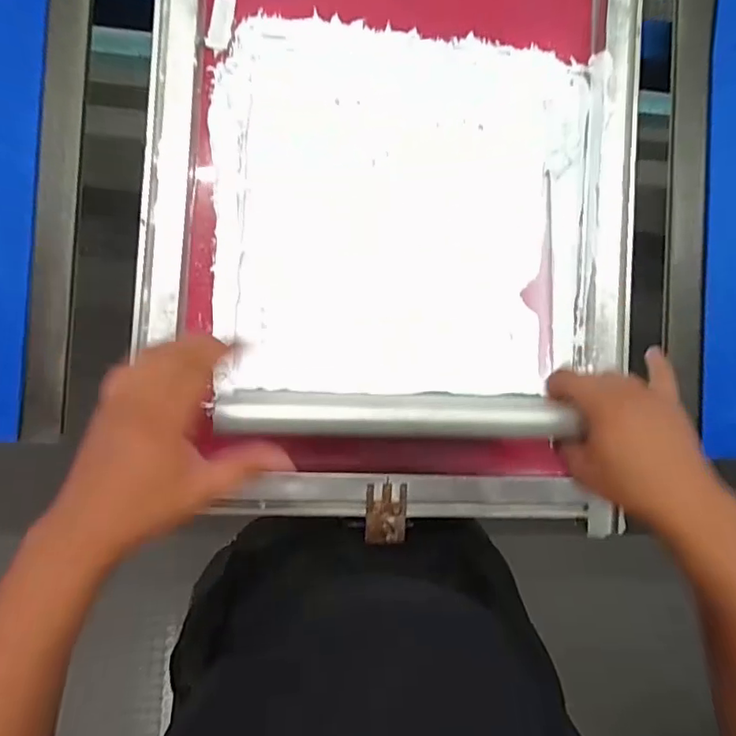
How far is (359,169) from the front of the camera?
51.9cm

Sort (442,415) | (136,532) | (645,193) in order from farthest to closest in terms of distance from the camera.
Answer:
(645,193)
(442,415)
(136,532)

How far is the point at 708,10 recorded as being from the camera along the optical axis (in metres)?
0.530

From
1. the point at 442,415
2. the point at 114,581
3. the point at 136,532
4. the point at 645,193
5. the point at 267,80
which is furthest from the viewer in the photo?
the point at 114,581

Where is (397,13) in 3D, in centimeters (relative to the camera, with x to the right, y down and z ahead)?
(3.0, -35.9, 50.2)

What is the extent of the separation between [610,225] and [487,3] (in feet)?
0.851

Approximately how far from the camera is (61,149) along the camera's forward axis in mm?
492

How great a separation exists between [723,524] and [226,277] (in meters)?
0.446

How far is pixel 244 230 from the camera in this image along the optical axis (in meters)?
0.512

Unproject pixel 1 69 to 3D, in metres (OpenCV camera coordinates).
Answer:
(-0.339, -0.280, 0.476)

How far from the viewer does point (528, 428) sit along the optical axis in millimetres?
429

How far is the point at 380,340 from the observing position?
543mm

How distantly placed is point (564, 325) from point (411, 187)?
21.6 centimetres

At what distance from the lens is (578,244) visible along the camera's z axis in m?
0.546

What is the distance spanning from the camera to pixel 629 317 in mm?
529

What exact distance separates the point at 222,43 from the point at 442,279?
31.7cm

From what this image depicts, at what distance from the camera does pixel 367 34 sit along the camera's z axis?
1.653ft

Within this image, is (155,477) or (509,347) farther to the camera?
(509,347)

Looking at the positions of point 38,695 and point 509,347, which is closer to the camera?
point 38,695

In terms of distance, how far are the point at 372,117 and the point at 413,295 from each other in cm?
18.5

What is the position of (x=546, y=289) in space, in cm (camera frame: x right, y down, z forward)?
(18.8, -8.6, 54.7)

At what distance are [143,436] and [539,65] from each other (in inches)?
20.12

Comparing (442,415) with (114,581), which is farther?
(114,581)
